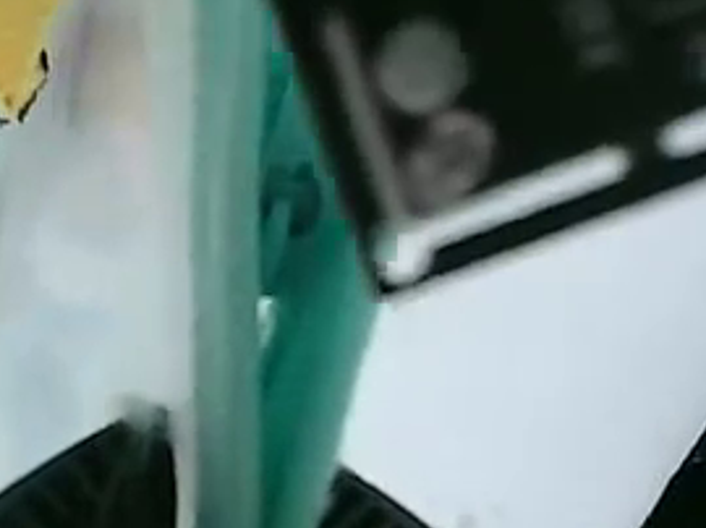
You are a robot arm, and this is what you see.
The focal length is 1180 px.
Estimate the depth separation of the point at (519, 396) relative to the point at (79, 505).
Roughly 343 millimetres.
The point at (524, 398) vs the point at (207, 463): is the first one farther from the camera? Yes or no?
Yes.
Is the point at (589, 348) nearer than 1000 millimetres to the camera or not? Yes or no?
Yes.
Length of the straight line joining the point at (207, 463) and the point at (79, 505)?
Roughly 16 millimetres.
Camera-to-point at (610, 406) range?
Roughly 496 millimetres.
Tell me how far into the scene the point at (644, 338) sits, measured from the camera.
Roughly 494 millimetres.
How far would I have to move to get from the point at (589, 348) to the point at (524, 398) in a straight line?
Roughly 36 millimetres.
